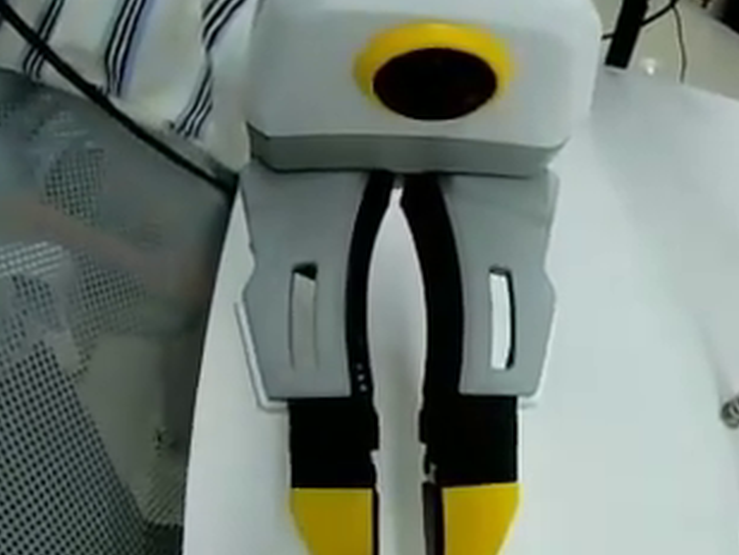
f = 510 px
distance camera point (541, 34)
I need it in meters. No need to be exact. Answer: 0.08 meters.
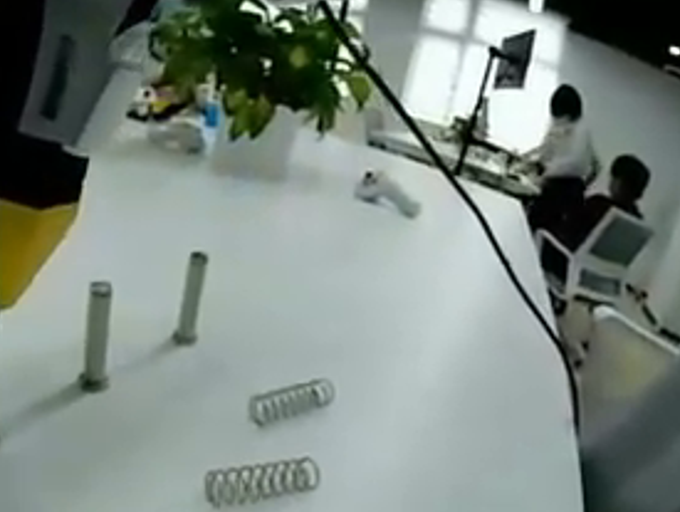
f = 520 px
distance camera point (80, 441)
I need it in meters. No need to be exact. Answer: 0.21 meters.
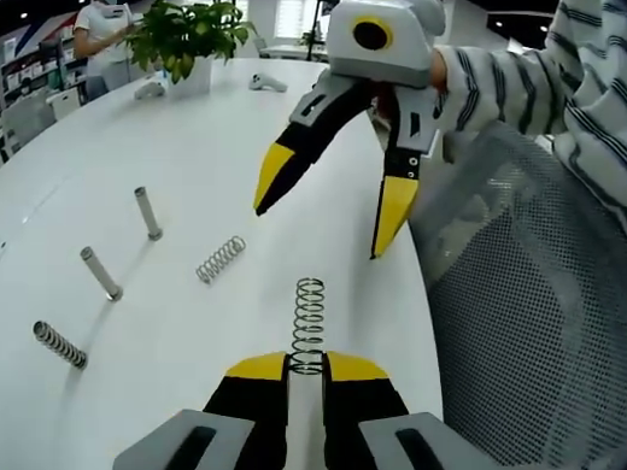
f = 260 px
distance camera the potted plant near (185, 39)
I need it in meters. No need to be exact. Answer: 0.47 meters.
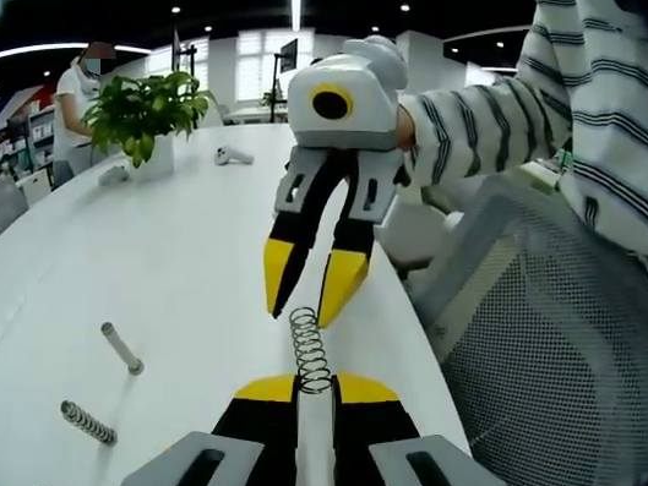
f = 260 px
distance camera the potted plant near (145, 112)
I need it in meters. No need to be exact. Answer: 0.47 meters.
